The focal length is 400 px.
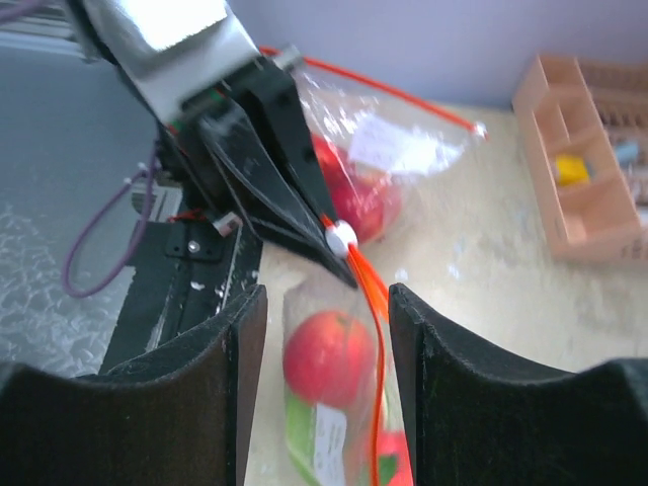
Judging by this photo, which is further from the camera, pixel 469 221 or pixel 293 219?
pixel 469 221

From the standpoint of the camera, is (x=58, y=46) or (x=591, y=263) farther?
(x=58, y=46)

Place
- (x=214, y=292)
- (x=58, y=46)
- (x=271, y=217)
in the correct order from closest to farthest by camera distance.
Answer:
(x=271, y=217) < (x=214, y=292) < (x=58, y=46)

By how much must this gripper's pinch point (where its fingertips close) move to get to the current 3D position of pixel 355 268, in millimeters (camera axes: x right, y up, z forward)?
(15, 5, 63)

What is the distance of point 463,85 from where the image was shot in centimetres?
68.8

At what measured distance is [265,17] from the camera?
0.60m

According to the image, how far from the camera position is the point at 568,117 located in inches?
23.86

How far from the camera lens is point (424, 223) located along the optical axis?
1.804ft

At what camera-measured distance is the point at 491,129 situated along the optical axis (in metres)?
0.66

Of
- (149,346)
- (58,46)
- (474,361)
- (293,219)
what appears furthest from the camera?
(58,46)

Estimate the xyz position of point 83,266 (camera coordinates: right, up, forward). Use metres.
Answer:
(-0.295, -0.022, 0.469)

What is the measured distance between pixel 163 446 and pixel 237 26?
177 mm

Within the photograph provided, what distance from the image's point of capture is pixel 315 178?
214 mm

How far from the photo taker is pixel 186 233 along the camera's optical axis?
1.639ft

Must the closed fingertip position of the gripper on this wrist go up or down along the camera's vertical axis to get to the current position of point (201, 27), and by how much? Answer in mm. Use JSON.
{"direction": "up", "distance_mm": 97}

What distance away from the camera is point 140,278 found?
0.47m

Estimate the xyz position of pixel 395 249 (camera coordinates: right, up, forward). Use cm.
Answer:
(8.5, -0.2, 52.6)

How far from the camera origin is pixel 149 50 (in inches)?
5.55

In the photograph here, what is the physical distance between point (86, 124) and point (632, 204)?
0.75 metres

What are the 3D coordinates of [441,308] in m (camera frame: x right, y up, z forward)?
(0.137, -0.074, 0.488)

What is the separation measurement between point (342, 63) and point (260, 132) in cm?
53.2

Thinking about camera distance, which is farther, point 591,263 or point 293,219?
point 591,263

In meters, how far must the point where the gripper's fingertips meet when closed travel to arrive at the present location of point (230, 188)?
0.10

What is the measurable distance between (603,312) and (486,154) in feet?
0.92

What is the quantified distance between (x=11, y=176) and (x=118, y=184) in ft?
0.46

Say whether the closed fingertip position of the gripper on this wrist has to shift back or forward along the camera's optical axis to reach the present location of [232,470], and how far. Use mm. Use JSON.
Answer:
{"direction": "back", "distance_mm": 56}

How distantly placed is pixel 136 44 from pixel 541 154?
0.59 meters
